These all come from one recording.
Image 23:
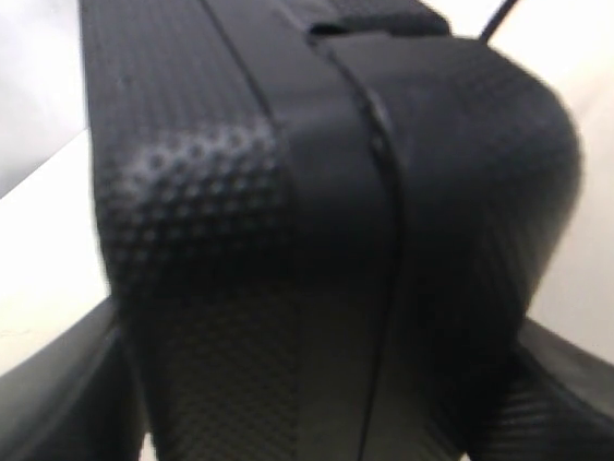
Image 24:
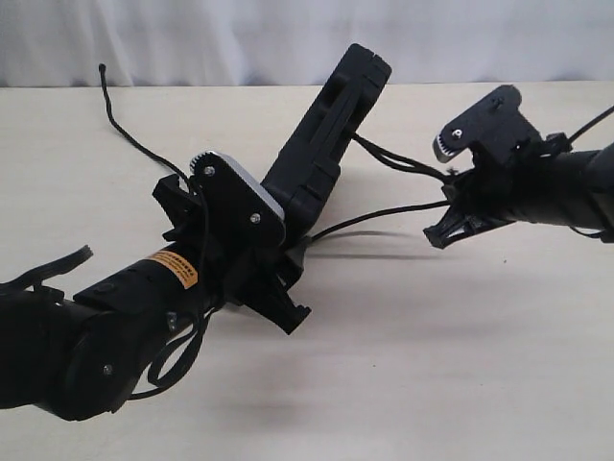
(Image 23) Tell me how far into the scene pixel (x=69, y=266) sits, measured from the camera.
15.3 in
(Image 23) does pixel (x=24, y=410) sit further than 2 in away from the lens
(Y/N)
Y
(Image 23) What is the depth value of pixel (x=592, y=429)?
2.4 in
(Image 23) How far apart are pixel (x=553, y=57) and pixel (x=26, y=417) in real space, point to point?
13.4 in
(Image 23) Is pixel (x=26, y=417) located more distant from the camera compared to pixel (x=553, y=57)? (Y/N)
N
